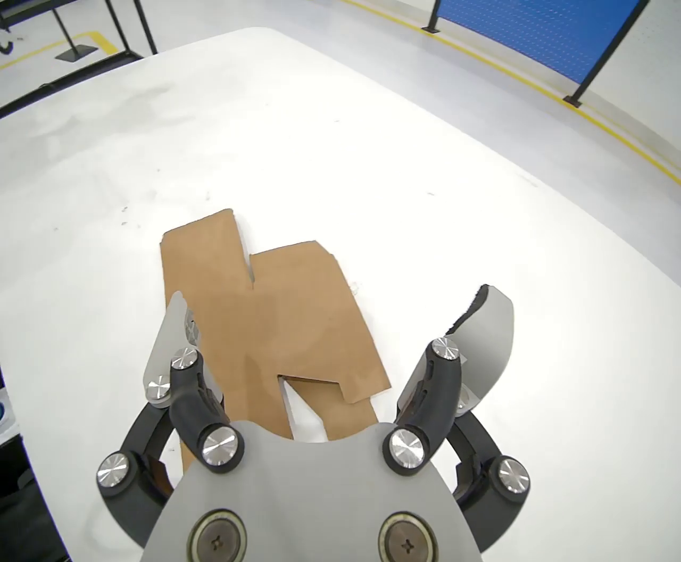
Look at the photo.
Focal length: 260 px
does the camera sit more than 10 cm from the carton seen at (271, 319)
yes
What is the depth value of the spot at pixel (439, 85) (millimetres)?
1667 mm
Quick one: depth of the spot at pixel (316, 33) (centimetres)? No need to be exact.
190 cm
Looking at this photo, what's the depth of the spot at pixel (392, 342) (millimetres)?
222 mm
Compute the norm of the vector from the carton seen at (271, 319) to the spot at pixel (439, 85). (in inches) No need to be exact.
83 in
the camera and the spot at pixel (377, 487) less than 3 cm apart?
no
